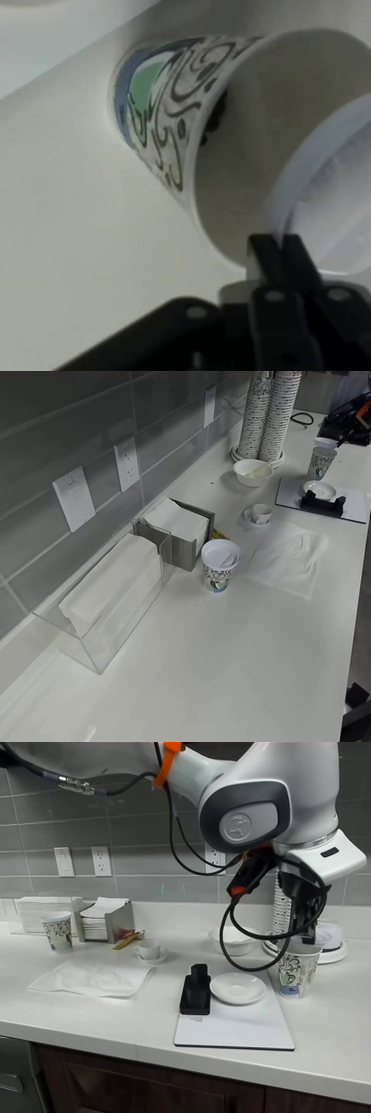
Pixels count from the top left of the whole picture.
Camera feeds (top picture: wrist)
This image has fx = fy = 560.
> Find the depth of the spot at (x=86, y=369). Measure in cm. Leave out the unit.
10.1
> Find the depth of the spot at (x=0, y=316). Measure in cm. Leave out the unit.
28.4
> Find the depth of the spot at (x=50, y=335). Measure in cm. Leave out the unit.
30.2
> Find the depth of the spot at (x=161, y=258). Measure in cm. Leave out the unit.
32.0
